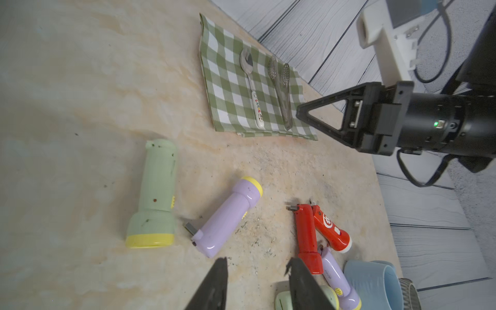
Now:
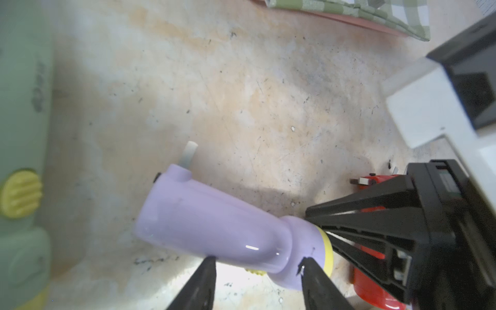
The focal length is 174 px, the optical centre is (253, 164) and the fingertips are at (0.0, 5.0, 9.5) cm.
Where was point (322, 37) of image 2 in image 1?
[265, 143]
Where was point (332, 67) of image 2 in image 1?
[271, 155]
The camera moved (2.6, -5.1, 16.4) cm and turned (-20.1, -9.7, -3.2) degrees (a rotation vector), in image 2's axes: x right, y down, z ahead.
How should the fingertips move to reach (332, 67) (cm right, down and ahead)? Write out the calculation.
In image 1: (271, 155)
Lens distortion: small
With the camera's turn undone = (271, 155) rotated by (20.1, 9.7, 3.2) degrees = (307, 90)
Parallax in x = 307 − 332 = -25 px
Pixels from centre = 307 − 253 = 54 px
Depth = (focal length × move right − pixels from centre × move ahead) / parallax = (174 × 2.6 − 54 × 16.4) / (-25) = (452.4 − 885.6) / (-25) = -433.2 / (-25) = 17.3 cm
Right of the camera ≈ 7.9 cm
Down from the camera ≈ -9.0 cm
Offset = (right, down, depth) − fingertips = (7.9, -9.0, 17.3) − (0.0, 5.0, 9.5) = (7.9, -14.0, 7.8) cm
Between the fingers? no
